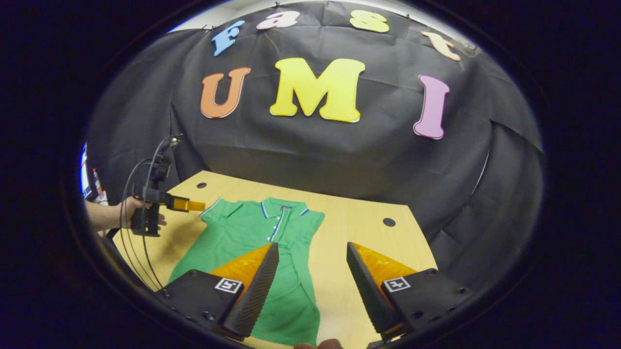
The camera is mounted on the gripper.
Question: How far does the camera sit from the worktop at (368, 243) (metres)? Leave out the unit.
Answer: 0.422

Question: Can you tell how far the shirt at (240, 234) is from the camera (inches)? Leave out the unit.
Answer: 15.7

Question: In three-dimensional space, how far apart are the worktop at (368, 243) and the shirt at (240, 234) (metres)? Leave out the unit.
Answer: 0.388

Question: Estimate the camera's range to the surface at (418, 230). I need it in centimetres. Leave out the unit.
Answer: 46.2

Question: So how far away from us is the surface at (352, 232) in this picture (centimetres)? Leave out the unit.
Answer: 46.7

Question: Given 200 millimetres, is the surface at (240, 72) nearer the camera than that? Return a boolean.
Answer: false

